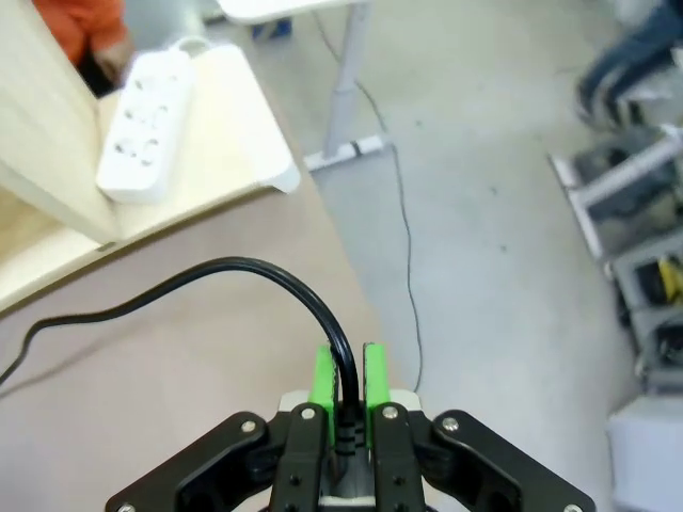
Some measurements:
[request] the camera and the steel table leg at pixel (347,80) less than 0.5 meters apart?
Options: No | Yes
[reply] No
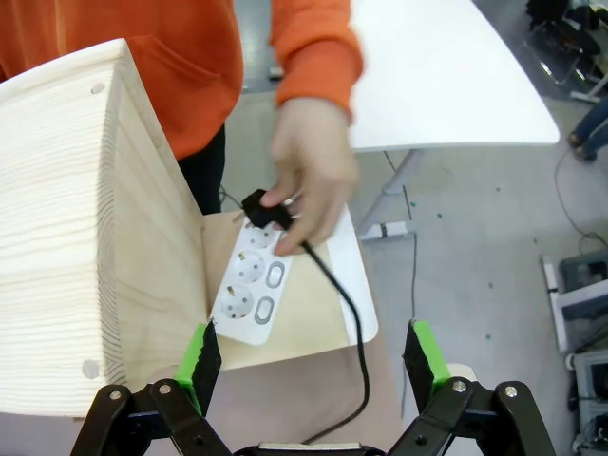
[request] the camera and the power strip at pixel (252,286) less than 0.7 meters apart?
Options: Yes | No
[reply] Yes
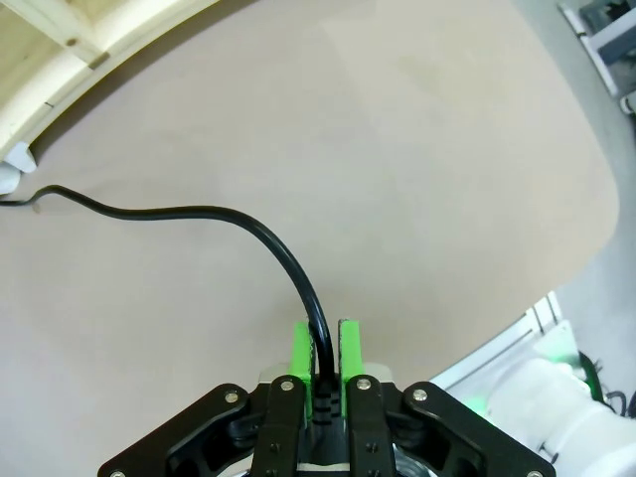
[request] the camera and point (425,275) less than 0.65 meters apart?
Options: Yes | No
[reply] Yes
